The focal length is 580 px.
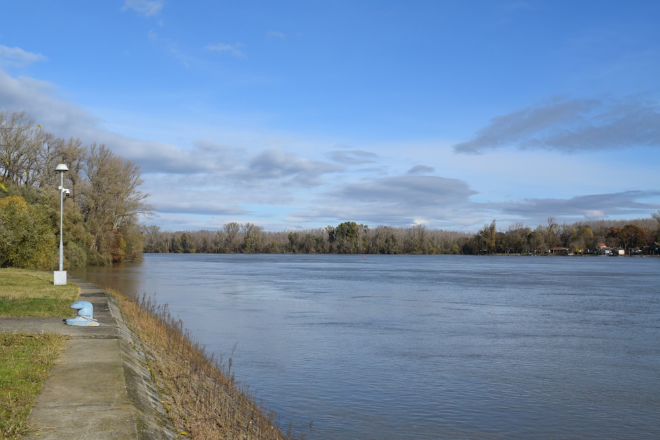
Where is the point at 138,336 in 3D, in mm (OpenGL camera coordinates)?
(-4437, -2698, -13414)

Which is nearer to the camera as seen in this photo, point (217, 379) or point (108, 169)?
point (217, 379)

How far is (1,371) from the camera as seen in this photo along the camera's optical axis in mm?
7609

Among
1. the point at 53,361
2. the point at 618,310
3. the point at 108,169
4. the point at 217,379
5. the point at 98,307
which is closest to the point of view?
the point at 53,361

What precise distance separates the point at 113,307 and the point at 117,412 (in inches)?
462

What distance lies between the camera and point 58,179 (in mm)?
55156

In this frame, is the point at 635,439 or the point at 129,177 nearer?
the point at 635,439

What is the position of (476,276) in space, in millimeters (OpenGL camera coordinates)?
(13311, -5108, -52594)

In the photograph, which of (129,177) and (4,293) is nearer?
(4,293)

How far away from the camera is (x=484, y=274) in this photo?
56562 millimetres

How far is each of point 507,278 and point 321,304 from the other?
27.9 metres

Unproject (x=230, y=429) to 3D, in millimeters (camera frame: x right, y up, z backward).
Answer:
(-1364, -2854, -7879)

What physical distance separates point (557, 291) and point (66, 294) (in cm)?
2782

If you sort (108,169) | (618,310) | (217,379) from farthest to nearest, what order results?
(108,169)
(618,310)
(217,379)

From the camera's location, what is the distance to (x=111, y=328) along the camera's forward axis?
482 inches

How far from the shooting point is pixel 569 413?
34.4ft

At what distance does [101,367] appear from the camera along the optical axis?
8.45m

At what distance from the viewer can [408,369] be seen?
13664 millimetres

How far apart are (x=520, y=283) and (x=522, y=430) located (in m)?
34.4

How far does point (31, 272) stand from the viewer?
30.8 m

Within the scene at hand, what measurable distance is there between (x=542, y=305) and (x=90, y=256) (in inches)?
1741

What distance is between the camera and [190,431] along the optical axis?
7.41 meters

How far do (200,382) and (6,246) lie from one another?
1156 inches
